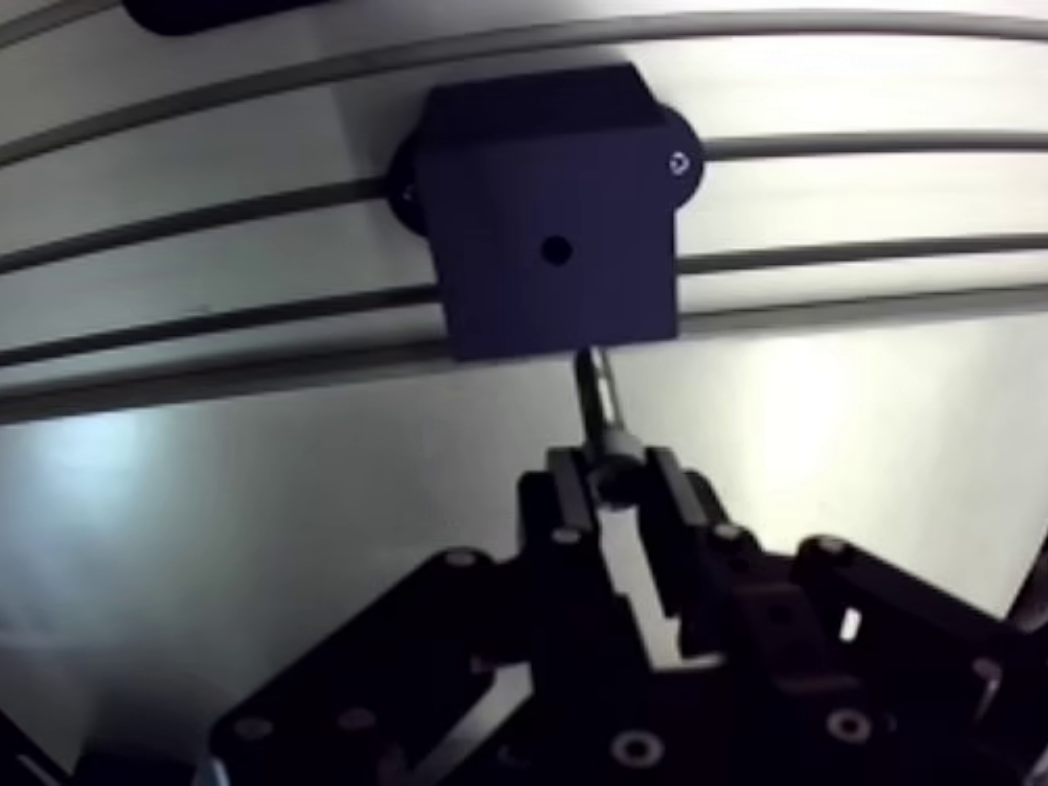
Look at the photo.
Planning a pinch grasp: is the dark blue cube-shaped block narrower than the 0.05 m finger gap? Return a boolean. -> False
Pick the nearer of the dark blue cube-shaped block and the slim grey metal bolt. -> slim grey metal bolt
